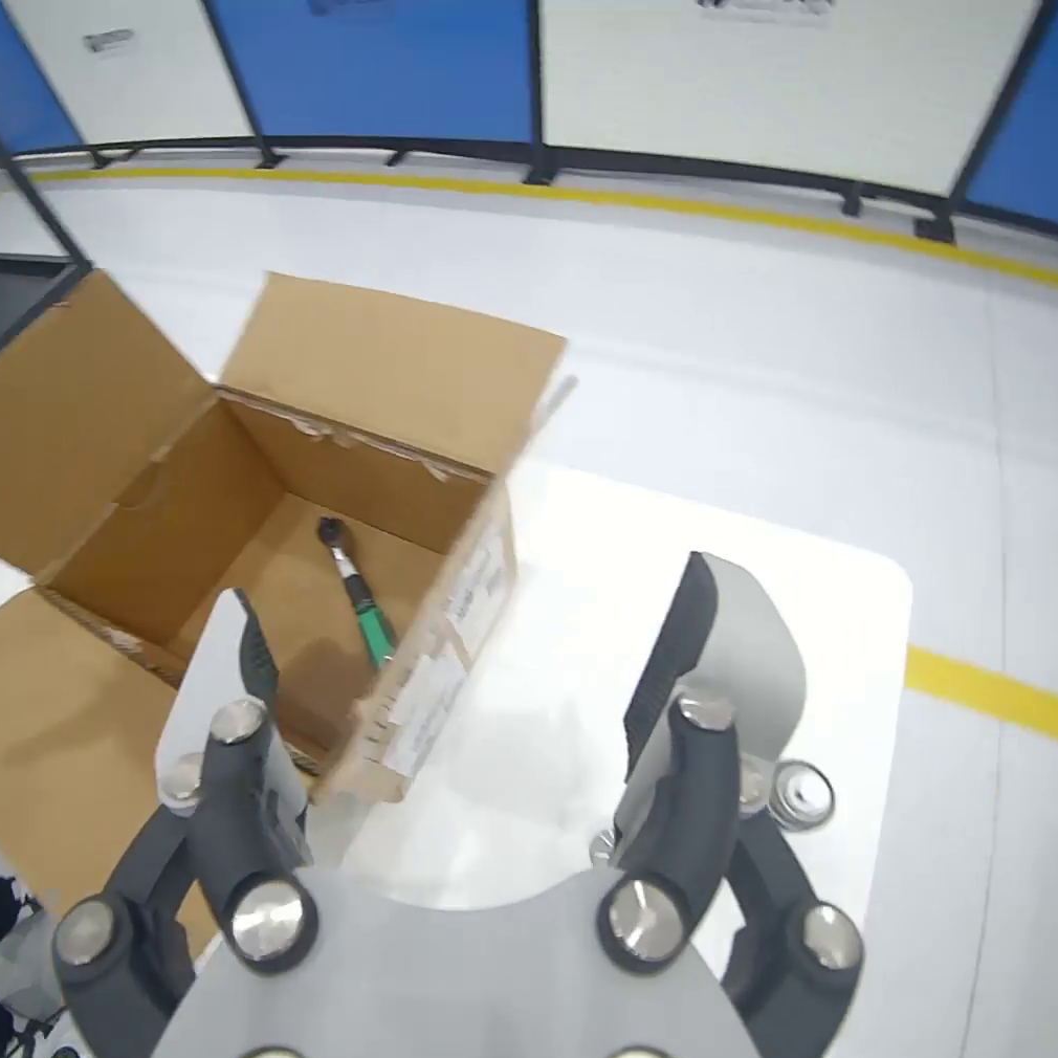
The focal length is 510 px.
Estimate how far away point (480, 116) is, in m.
2.020
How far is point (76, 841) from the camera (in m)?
0.252
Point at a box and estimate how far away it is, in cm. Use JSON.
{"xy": [88, 418], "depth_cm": 39.5}
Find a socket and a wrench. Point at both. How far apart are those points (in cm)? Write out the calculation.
Socket: pixel (800, 793), depth ≈ 29.4 cm
Wrench: pixel (356, 598), depth ≈ 48.9 cm
Difference in the image plane ≈ 32.7 cm
Depth difference = 48.9 − 29.4 = 19.5 cm
Straight-line distance = √(difference in the image plane² + depth difference²) = √(32.7² + 19.5²) = 38.1 cm
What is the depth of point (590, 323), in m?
1.595
